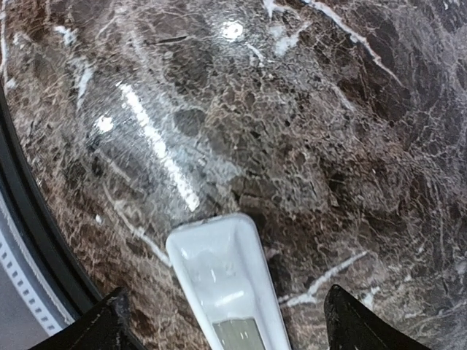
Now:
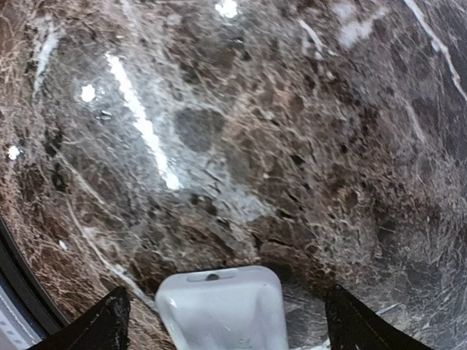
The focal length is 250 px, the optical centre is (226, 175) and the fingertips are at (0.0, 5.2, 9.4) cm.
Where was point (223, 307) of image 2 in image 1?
[211, 243]
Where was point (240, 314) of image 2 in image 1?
[224, 247]
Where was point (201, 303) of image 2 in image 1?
[196, 239]
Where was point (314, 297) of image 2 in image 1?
[289, 242]
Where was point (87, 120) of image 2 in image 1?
[116, 125]
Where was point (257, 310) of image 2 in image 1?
[237, 242]
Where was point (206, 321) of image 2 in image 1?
[201, 254]
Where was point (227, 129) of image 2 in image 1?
[207, 120]
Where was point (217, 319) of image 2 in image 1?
[208, 252]
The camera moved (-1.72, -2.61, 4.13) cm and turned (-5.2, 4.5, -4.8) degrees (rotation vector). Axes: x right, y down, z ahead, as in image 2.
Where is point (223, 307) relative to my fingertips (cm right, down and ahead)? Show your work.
Same point in image 1: (211, 243)
Lens distortion: too large to triangulate
Depth ≈ 7.7 cm
Right of the camera ≈ -0.1 cm
Down from the camera ≈ 4.5 cm
Offset = (right, down, depth) − fingertips = (-0.1, 4.5, 7.7) − (0.0, 5.2, 9.4) = (-0.1, -0.7, -1.7) cm
If I closed now, would that point be between the fingertips? maybe
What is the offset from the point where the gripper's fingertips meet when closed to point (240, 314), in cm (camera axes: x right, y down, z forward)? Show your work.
Same point in image 1: (224, 247)
Lens distortion: too large to triangulate
Depth ≈ 7.7 cm
Right of the camera ≈ 0.5 cm
Down from the camera ≈ 4.8 cm
Offset = (right, down, depth) − fingertips = (0.5, 4.8, 7.7) − (0.0, 5.2, 9.4) = (0.5, -0.4, -1.7) cm
If I closed now, would that point be between the fingertips? maybe
